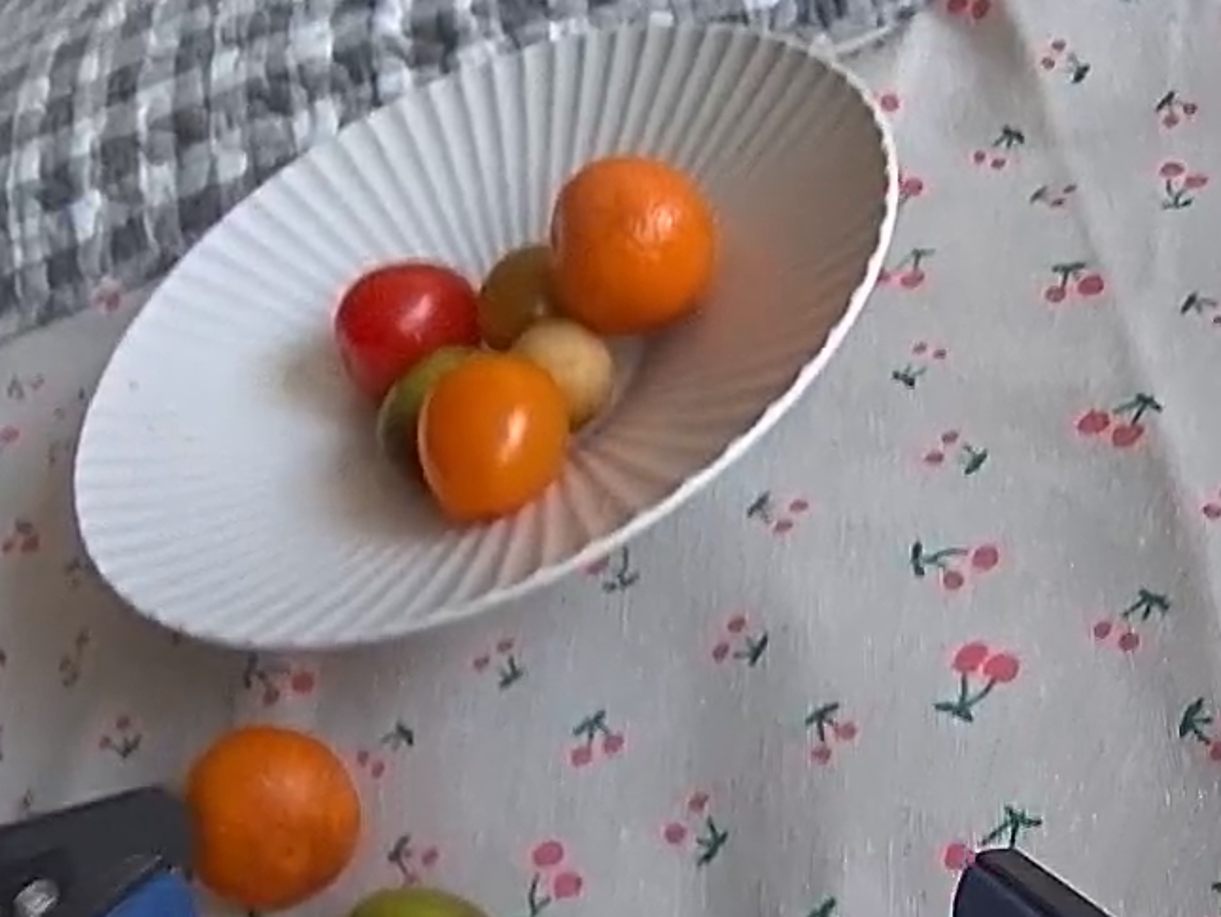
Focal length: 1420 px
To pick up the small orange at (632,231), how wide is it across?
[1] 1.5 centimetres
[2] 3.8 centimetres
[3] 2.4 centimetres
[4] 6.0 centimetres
2
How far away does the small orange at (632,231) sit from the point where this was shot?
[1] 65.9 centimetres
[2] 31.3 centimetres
2
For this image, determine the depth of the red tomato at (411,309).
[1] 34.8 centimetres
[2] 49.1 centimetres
1
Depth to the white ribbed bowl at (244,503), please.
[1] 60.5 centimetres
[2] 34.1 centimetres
2
